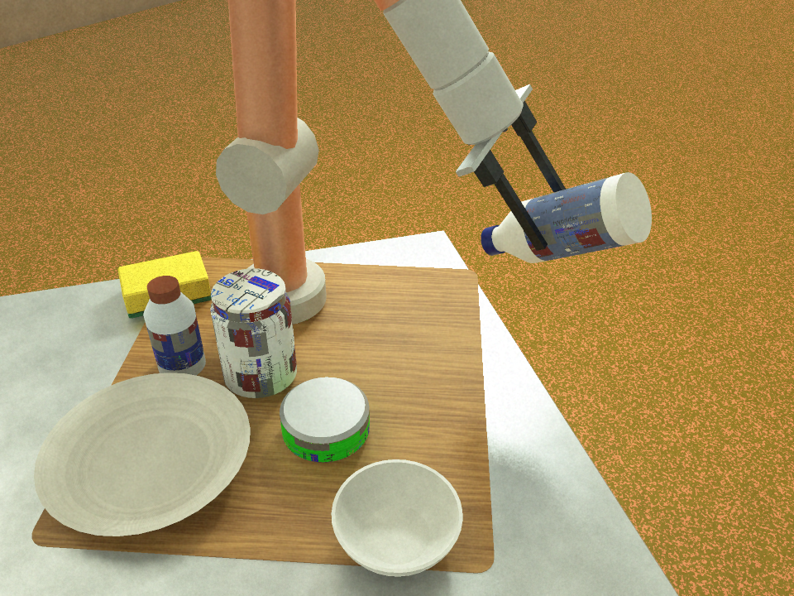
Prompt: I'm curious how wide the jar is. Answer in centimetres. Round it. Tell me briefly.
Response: The width across the jar works out to 7 centimeters.

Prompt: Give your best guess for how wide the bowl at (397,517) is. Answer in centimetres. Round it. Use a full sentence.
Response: To grasp the bowl at (397,517), the gripper must open about 10 centimeters.

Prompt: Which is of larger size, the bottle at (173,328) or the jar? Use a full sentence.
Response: If the bottle at (173,328) and the jar were placed side by side, the bigger would be the jar.

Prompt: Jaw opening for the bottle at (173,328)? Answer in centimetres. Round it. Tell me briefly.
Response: The bottle at (173,328) is approximately 5 centimeters in width.

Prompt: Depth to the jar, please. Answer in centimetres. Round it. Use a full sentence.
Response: The distance between the lens and the jar is 65 centimeters.

